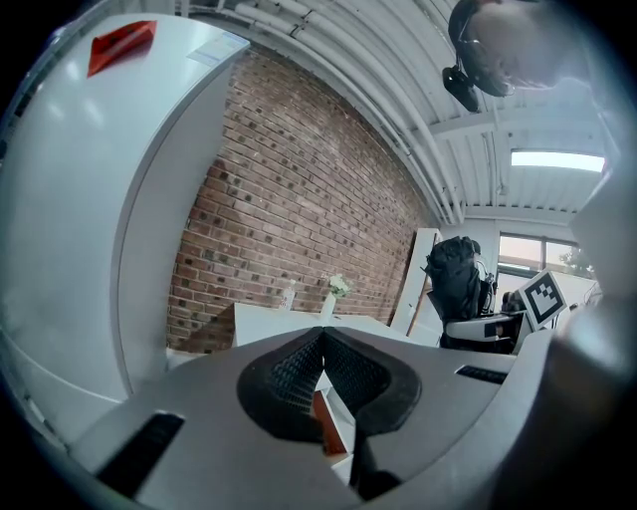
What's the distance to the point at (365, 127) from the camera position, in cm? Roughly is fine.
around 112 centimeters

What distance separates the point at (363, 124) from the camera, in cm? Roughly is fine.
around 110 centimeters

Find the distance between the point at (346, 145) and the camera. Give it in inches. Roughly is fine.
around 40 inches

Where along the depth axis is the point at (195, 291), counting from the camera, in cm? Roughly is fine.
around 63 centimeters

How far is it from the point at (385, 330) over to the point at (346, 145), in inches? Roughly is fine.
around 60 inches

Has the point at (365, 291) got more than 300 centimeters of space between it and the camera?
no

